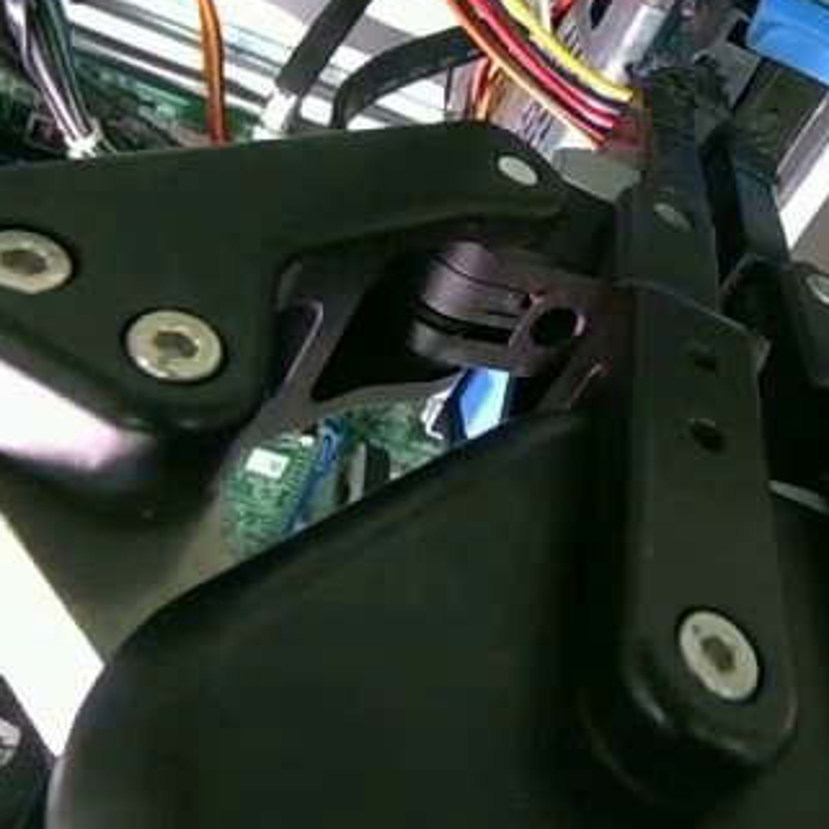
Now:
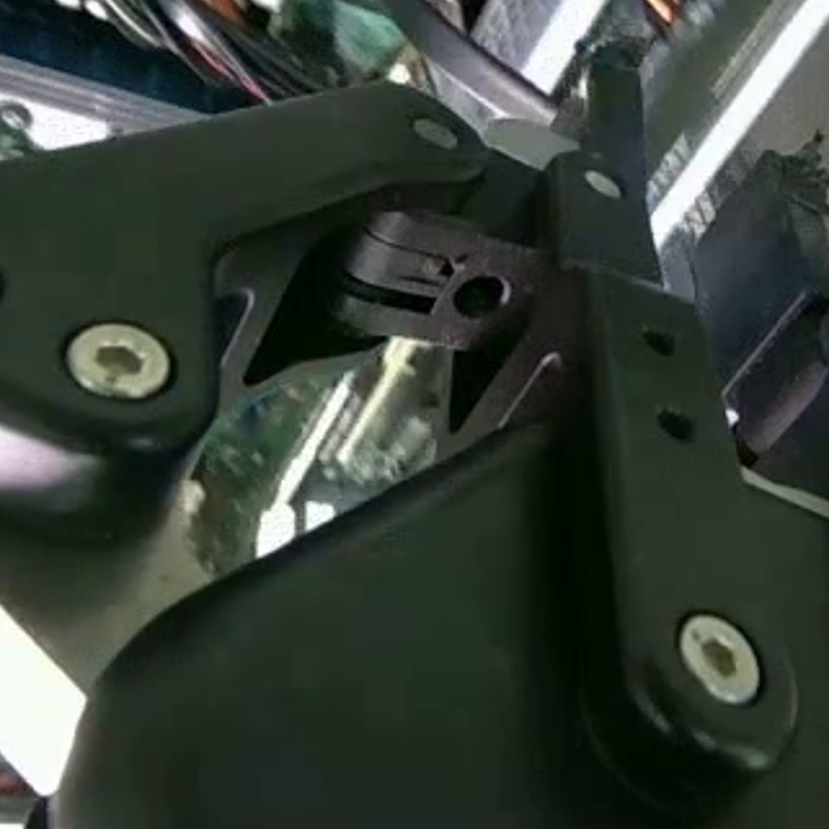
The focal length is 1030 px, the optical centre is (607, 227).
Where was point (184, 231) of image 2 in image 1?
on the gripper
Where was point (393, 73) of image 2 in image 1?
hidden
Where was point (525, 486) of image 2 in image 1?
on the gripper
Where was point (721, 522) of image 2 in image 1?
on the gripper
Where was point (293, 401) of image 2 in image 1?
hidden
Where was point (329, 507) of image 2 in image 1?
hidden
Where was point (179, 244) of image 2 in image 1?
on the gripper
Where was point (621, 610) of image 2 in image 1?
on the gripper
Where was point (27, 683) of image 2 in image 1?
on the gripper
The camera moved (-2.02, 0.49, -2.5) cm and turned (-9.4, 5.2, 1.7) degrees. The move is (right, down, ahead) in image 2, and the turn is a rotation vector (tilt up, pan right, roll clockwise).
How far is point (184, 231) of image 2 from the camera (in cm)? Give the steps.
Same point in image 1: it moves with the camera, so can't triangulate
Depth ≈ 8.0 cm
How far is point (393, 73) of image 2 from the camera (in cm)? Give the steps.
Same point in image 1: hidden, so can't triangulate
Depth ≈ 28.8 cm
